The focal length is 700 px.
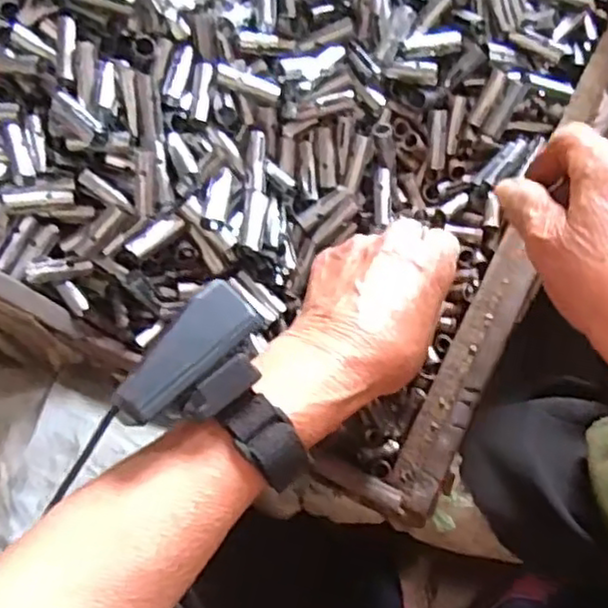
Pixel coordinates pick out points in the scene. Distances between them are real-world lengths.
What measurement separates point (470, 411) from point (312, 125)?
20.7 centimetres

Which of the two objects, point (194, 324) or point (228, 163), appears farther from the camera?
point (228, 163)

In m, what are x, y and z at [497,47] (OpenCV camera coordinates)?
(0.127, -0.164, 0.454)

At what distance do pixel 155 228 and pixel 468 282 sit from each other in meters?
0.195

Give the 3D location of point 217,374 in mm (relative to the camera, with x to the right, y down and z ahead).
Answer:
(-35, 31, 303)

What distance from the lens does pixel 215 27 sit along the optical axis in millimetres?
444

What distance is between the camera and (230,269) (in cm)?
44.9

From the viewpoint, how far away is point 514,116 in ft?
1.514

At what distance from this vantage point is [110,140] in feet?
1.400

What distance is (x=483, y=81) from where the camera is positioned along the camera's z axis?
46.3 cm

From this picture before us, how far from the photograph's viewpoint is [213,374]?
0.303 metres

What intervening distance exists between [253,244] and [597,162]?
8.17 inches

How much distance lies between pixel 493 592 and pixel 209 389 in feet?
1.919

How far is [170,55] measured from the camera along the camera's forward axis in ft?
1.443

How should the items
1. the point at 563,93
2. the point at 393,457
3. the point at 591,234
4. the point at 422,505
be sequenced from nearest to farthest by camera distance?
the point at 591,234 → the point at 422,505 → the point at 393,457 → the point at 563,93

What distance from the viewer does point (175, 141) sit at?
0.436m

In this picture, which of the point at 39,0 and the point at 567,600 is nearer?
the point at 39,0

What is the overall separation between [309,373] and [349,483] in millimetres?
96

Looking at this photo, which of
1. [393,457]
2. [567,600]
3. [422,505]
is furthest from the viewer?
[567,600]

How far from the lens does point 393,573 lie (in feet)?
2.315

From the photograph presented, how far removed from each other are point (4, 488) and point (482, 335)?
303mm

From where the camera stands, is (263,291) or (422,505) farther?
(263,291)

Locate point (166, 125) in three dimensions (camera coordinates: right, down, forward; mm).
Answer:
(-79, -104, 434)
